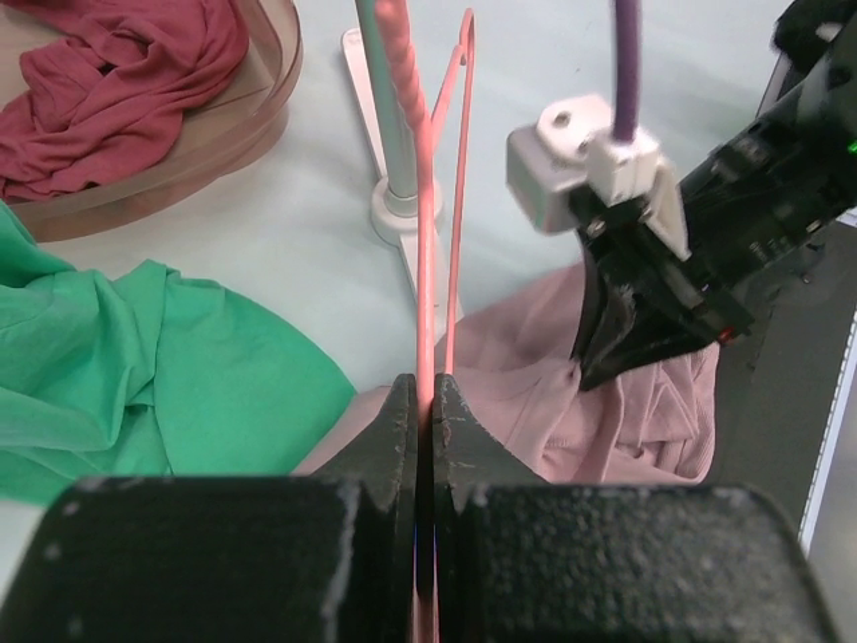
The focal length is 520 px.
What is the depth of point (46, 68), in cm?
42.6
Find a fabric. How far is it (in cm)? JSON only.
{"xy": [640, 429], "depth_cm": 33.8}
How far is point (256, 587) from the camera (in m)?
0.030
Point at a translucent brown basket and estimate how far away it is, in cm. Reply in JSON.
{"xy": [236, 127], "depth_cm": 34.1}
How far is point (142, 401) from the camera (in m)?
0.317
